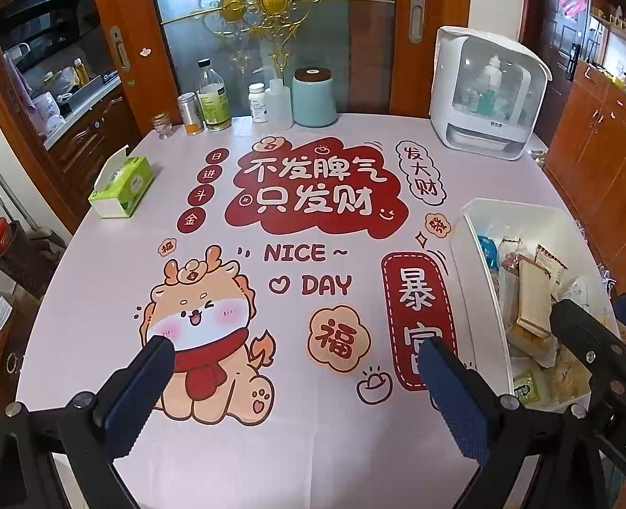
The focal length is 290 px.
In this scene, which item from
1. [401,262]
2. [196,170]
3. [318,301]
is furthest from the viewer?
[196,170]

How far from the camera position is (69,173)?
1027mm

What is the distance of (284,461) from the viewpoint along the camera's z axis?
10.42 inches

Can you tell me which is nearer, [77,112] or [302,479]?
[302,479]

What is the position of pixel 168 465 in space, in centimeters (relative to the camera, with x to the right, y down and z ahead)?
(-17.0, 25.8, 24.9)

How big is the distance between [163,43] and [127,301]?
2.151ft

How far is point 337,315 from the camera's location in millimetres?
375

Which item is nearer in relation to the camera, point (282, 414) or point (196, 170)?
point (282, 414)

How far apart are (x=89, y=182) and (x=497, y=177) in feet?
5.792

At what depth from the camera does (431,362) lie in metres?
0.099

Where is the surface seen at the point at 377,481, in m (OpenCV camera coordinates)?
(0.078, 0.253, 0.246)

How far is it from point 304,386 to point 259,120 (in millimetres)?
628

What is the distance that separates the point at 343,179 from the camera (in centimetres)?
53.9

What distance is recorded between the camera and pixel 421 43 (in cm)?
55.0

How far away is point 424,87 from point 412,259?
1.733 ft

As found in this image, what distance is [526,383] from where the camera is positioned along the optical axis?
0.278m

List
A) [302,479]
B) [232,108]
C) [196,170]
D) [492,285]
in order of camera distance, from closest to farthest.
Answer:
1. [302,479]
2. [492,285]
3. [196,170]
4. [232,108]

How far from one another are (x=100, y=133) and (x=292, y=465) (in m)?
1.801

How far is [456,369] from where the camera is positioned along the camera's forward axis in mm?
83

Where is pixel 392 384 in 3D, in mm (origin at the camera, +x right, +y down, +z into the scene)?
(98, 155, 317)

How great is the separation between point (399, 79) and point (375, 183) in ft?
1.196

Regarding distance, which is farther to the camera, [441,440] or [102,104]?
[102,104]

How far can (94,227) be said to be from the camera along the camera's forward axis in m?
0.490
